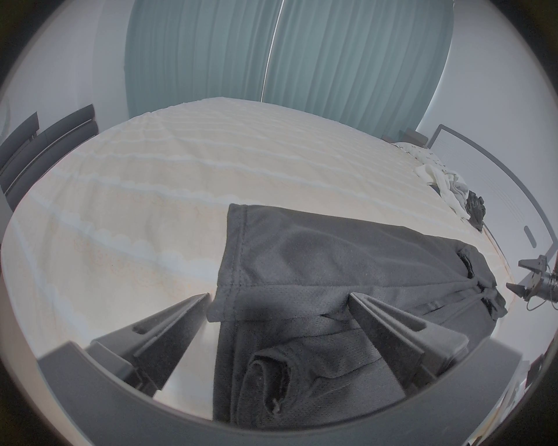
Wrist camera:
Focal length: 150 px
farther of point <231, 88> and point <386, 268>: Point <231, 88>
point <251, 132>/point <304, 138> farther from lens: Point <304, 138>
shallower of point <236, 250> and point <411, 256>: Point <236, 250>
